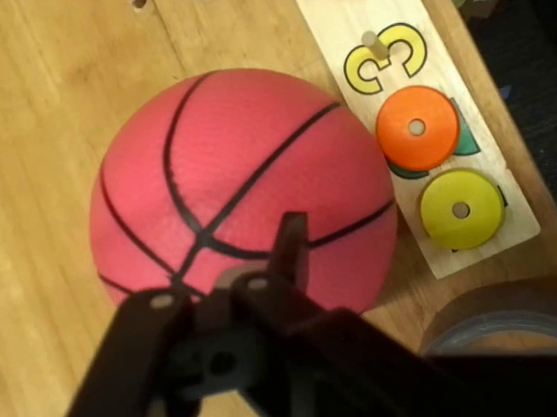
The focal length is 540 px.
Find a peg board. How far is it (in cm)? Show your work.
Location: (374, 4)
Edges: (342, 93), (443, 43)
Size in pixels = √((443 − 342)² + (93 − 43)²) = 113 px
Actual size ≈ 5.3 cm
Distance = focal length × actual size ÷ size in pixels = 540 × 5.3 ÷ 113 = 25.3 cm
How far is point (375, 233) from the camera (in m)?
0.199
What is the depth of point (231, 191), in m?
0.173
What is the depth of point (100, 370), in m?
0.088
